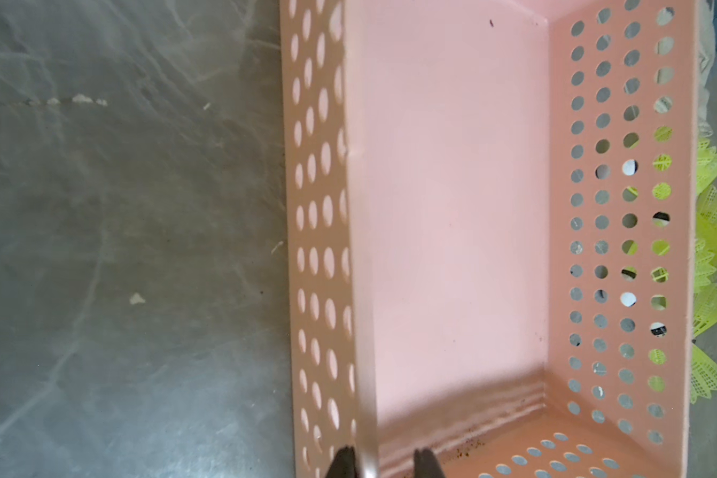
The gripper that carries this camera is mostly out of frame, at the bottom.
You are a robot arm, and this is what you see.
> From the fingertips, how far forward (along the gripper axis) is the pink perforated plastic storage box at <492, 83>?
18.3 centimeters
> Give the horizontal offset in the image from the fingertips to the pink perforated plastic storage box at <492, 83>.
right: 7.0 centimeters
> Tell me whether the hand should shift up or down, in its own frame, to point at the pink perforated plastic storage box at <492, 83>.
up
